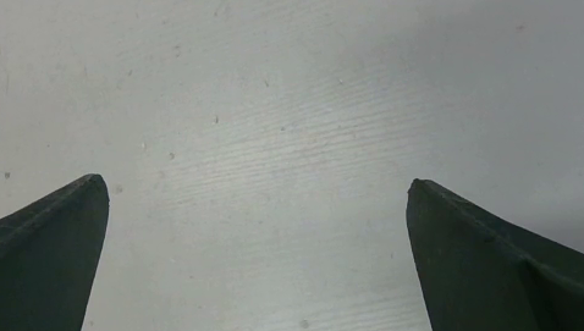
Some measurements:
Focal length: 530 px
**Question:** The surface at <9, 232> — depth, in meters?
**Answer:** approx. 0.097 meters

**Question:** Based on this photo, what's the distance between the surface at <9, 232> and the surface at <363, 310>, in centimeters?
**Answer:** approx. 23.6 centimeters

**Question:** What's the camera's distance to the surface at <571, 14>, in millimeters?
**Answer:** approx. 279 millimeters

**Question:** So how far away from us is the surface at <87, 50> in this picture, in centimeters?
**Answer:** approx. 35.6 centimeters

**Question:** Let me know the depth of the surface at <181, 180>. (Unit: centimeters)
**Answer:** approx. 33.5 centimeters

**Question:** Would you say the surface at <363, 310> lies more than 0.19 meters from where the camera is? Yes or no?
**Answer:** yes

